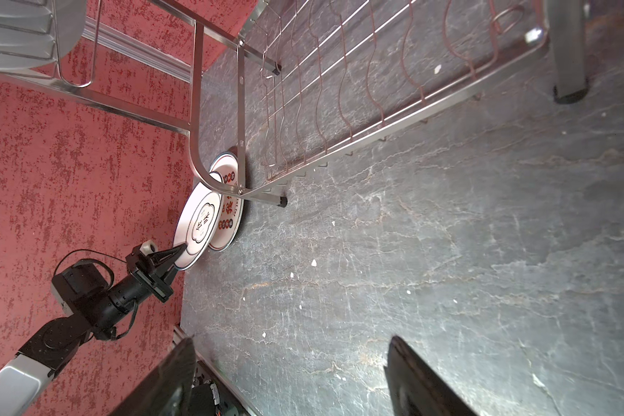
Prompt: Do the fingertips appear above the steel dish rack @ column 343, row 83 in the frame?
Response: No.

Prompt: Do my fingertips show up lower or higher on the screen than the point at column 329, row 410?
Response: Higher.

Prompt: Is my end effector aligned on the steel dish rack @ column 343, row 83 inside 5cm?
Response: No.

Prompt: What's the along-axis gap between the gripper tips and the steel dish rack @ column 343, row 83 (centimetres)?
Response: 30.0cm.

